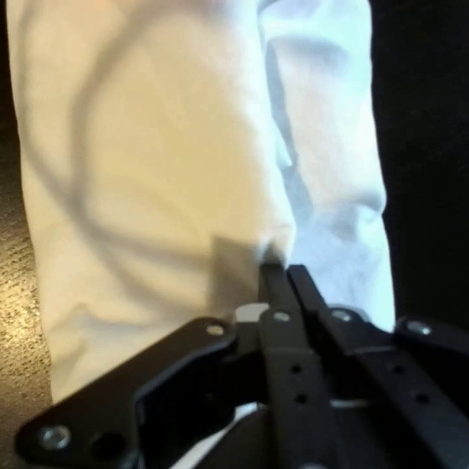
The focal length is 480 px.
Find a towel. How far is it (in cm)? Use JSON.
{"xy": [201, 176], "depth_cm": 17.5}
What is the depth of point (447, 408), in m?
0.085
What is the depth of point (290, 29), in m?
0.190
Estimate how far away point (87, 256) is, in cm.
19.4
